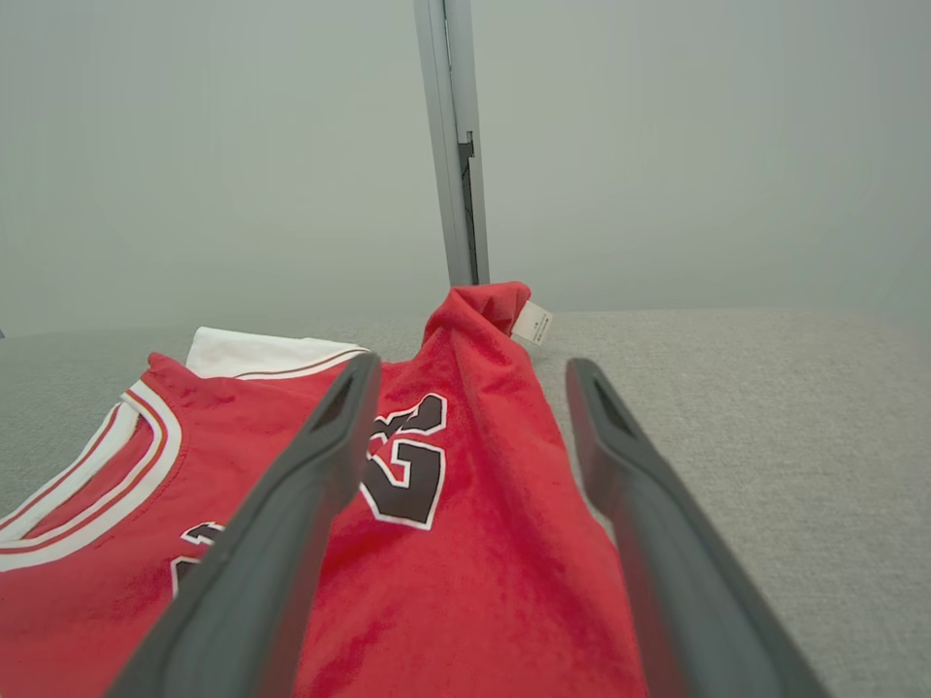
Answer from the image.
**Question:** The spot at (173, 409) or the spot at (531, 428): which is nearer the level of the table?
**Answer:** spot at (173, 409)

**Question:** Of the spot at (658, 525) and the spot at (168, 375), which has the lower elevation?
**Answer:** spot at (168, 375)

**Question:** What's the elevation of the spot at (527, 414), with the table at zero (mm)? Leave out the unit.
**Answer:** 46

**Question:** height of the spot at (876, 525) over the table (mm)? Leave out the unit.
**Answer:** 0

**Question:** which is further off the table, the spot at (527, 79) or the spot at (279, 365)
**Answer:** spot at (527, 79)

